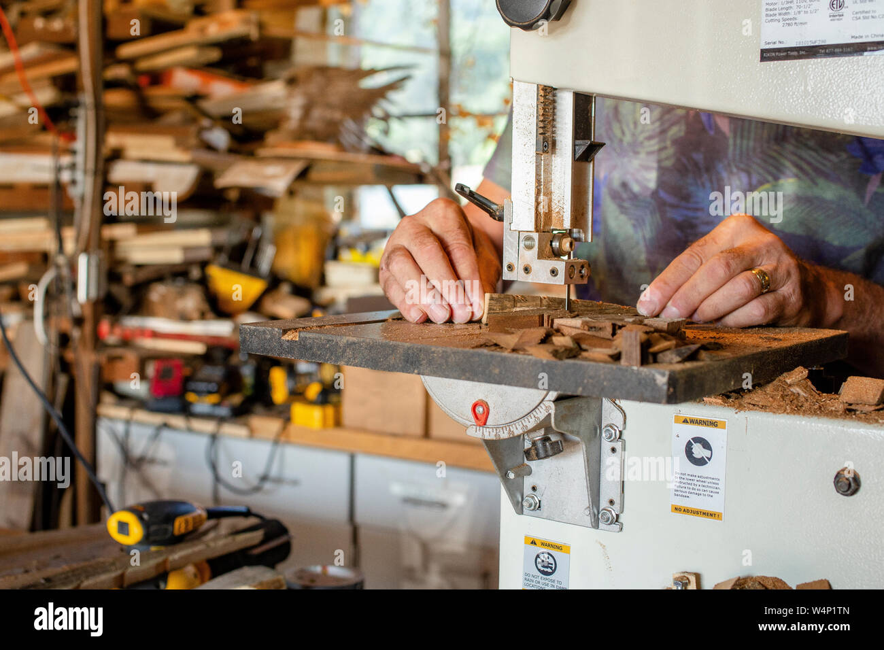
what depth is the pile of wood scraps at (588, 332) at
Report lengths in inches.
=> 34.4 inches
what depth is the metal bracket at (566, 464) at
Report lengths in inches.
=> 37.1 inches
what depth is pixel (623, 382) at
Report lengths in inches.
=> 31.3 inches
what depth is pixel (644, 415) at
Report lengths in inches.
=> 35.9 inches
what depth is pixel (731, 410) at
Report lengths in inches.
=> 34.7 inches
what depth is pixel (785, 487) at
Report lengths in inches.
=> 33.9 inches
